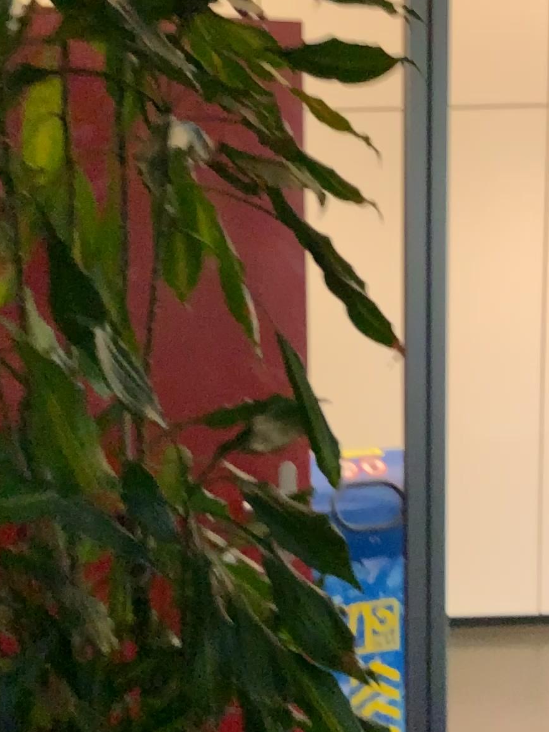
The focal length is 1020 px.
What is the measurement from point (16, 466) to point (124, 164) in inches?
17.3

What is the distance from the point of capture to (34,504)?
119cm

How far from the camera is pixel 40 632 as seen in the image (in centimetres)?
118

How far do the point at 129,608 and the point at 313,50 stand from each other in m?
0.71

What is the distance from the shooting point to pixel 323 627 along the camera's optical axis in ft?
3.66

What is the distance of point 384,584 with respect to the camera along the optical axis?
2.54 meters

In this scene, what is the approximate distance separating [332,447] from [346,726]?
33 cm

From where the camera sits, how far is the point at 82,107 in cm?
154

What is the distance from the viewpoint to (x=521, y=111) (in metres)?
3.98

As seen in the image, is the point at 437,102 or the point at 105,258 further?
the point at 437,102

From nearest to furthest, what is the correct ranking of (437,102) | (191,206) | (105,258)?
1. (191,206)
2. (105,258)
3. (437,102)

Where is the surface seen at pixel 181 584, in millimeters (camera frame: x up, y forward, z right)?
(-228, 1056, -97)

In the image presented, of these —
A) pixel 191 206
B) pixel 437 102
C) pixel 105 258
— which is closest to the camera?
pixel 191 206

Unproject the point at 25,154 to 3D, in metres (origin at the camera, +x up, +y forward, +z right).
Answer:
(0.29, 1.41, -0.34)

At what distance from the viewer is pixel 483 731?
11.1 feet

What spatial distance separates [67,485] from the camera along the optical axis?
3.84 feet

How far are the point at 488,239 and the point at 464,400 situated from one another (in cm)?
65

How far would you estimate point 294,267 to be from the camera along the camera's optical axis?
2.25 m

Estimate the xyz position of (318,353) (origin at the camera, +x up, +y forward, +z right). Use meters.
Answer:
(0.05, 3.83, 0.17)

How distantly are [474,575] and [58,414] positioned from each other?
11.2 feet

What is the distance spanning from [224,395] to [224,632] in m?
1.27

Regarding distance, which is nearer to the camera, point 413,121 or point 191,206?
point 191,206
